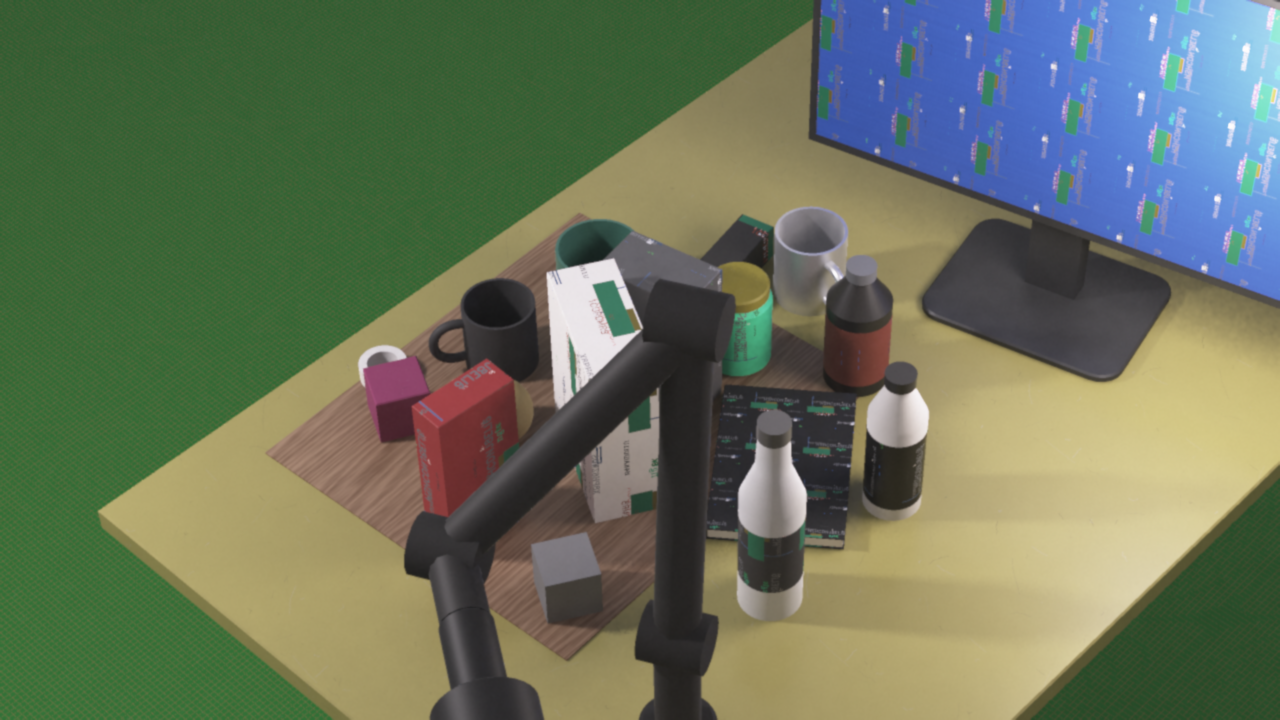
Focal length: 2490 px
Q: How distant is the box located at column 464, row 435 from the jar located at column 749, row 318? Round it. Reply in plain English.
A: Straight-line distance, the jar located at column 749, row 318 to the box located at column 464, row 435: 1 foot.
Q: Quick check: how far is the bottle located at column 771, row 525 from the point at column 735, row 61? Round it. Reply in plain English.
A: Measured in 3D, the distance from the bottle located at column 771, row 525 to the point at column 735, row 61 is 7 feet.
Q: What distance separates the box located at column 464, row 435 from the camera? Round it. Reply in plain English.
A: The picture puts the box located at column 464, row 435 at a depth of 7 feet.
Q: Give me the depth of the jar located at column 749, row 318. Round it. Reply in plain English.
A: Judging by eye, the jar located at column 749, row 318 is 8 feet from the camera.
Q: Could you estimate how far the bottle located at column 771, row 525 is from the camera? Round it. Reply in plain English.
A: The bottle located at column 771, row 525 sits 7 feet from the camera.
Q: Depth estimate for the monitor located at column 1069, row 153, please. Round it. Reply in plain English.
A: The estimated depth of the monitor located at column 1069, row 153 from the camera is 8 feet.
